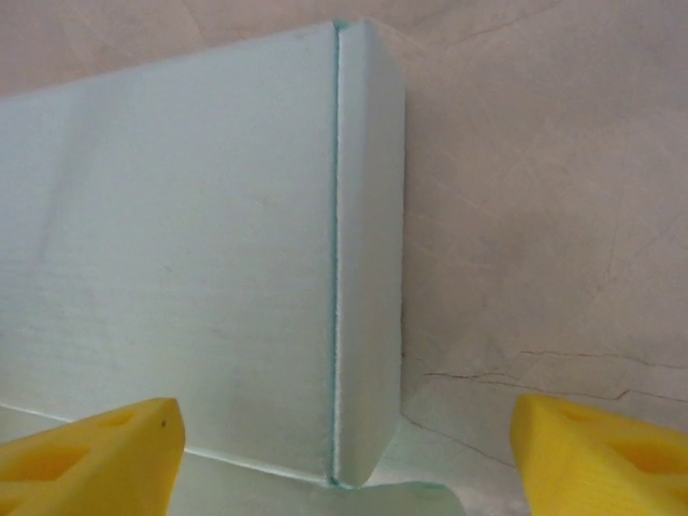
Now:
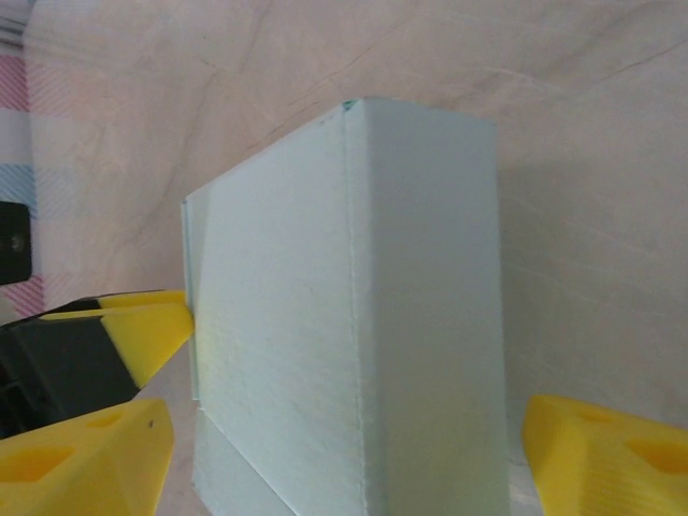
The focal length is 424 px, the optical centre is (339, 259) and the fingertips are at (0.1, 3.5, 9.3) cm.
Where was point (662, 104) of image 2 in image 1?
[503, 72]
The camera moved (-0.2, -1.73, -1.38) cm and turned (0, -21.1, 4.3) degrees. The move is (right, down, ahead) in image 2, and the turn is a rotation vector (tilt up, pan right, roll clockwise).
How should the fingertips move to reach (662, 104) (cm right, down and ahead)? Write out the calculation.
Same point in image 1: (503, 72)
Lens distortion: small
With the camera's turn undone = (503, 72) rotated by (0, 21.1, -4.3) degrees = (703, 4)
Shift in y = 4 − 104 = -100 px
Pixels from centre = 4 − 259 = -255 px
Depth = (focal length × move down − pixels from centre × move ahead) / shift = (424 × (-1.73) − (-255) × (-1.38)) / (-100) = (-733.52 − 351.9) / (-100) = -1085.42 / (-100) = 10.9 cm
Right of the camera = (x − centre x) × depth / focal length = (662 − 339) × 10.9 / 424 = 8.3 cm
Down from the camera = (y − centre y) × depth / focal length = (104 − 259) × 10.9 / 424 = -4.0 cm
From the fingertips = (right, down, depth) − fingertips = (8.3, -4.0, 10.9) − (0.1, 3.5, 9.3) = (8.2, -7.5, 1.6) cm
Would the fingertips close on that exact spot? no
